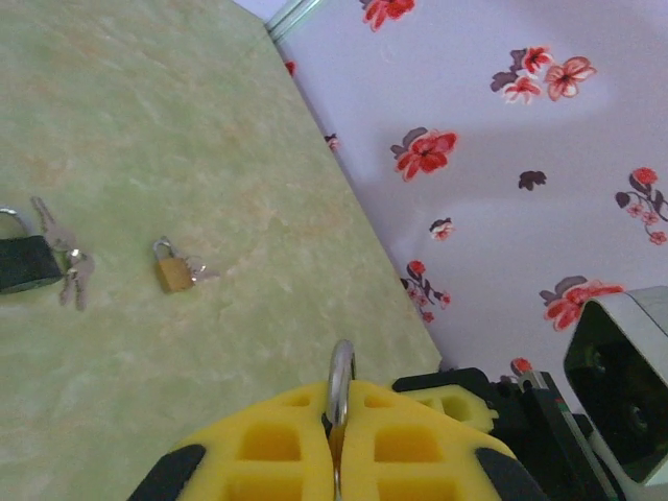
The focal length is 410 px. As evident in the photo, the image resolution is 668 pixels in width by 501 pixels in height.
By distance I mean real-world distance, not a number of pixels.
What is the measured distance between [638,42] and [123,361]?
29.91 inches

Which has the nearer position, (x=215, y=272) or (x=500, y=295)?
(x=215, y=272)

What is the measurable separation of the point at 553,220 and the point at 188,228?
1.881 feet

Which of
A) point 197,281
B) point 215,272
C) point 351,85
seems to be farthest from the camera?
point 351,85

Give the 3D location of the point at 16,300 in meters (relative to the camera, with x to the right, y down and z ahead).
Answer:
(-0.174, 0.027, 0.222)

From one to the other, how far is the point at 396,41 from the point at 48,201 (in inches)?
25.44

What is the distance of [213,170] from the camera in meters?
0.425

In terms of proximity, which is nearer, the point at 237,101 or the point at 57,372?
the point at 57,372

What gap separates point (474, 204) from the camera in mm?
708

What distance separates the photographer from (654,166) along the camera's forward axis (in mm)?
599

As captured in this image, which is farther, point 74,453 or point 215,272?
point 215,272

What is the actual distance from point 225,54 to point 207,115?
0.167 m

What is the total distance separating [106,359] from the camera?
24.6cm

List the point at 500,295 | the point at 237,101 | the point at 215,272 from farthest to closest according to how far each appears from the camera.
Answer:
the point at 500,295 > the point at 237,101 > the point at 215,272

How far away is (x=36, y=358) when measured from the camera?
21.6 centimetres

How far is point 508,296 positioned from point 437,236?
0.159m

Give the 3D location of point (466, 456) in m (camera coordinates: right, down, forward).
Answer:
(0.020, 0.032, 0.063)

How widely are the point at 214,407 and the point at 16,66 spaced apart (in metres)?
0.282

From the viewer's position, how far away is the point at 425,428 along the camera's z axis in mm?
70

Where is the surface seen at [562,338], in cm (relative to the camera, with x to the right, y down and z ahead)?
(38.0, 14.8, 67.8)

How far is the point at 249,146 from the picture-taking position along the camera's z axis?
512mm

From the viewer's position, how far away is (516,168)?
67.4cm

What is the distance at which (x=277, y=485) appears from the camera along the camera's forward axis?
5.9cm
